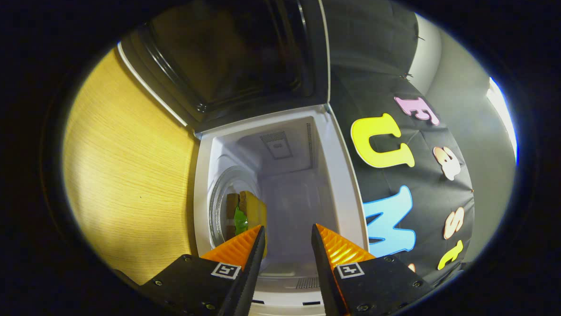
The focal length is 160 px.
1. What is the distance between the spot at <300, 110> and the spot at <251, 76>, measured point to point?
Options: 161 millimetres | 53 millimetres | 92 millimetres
92 millimetres
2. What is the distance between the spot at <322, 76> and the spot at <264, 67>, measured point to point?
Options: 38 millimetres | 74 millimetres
74 millimetres
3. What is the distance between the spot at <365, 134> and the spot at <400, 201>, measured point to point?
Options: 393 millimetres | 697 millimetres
393 millimetres
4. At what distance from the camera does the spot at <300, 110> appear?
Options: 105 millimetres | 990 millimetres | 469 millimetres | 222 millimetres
222 millimetres
